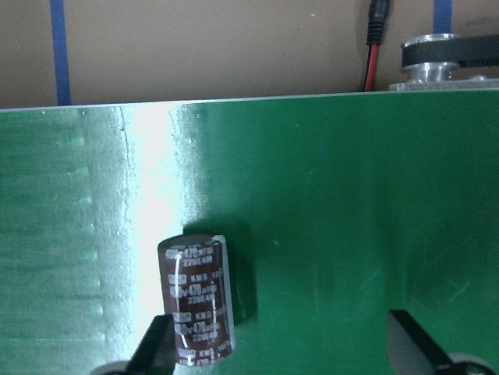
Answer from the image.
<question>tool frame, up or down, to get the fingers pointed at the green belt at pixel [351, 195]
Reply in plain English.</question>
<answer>You'd move up.</answer>
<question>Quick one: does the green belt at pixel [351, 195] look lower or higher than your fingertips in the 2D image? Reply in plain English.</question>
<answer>In the 2D image, the green belt at pixel [351, 195] appears higher than the fingertips.</answer>
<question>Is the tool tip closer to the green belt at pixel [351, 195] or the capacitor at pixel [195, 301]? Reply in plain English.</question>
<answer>Pretty sure it's the capacitor.</answer>
